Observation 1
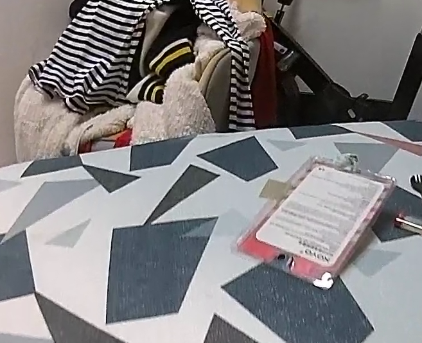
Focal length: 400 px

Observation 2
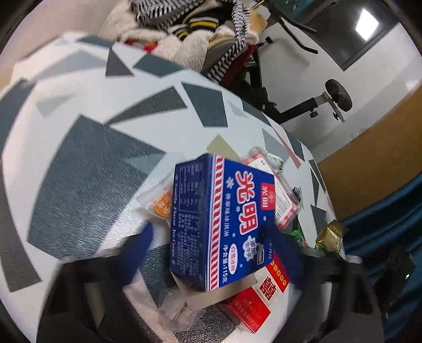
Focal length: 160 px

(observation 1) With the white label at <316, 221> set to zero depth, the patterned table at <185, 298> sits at -5.5cm.
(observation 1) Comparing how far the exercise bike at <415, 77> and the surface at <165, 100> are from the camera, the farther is the exercise bike at <415, 77>.
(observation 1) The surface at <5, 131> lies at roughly 105.0cm from the camera.
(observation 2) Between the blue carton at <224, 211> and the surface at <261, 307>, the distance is 12.3cm.
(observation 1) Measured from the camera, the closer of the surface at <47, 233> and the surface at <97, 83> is the surface at <47, 233>.
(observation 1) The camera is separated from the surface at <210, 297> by 31.8cm.
